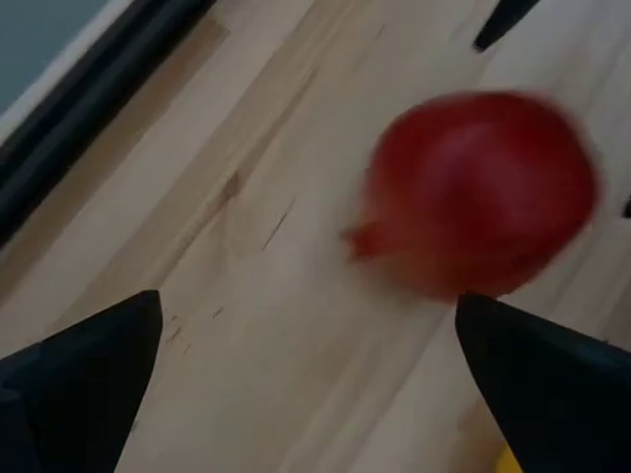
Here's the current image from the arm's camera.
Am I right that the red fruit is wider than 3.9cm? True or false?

True

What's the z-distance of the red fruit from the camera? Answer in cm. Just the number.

13.3

